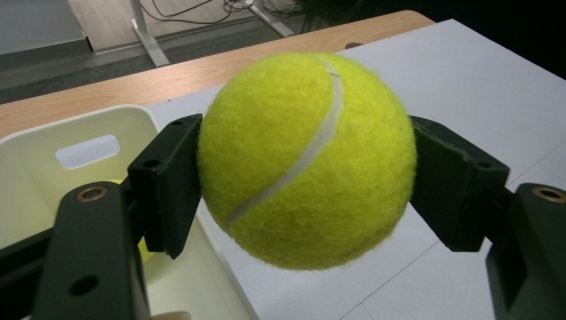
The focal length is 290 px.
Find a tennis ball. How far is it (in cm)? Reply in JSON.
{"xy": [307, 154], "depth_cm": 7.3}
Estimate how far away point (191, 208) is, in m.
0.092
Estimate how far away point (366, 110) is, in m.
0.077
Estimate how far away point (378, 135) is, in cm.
7.7
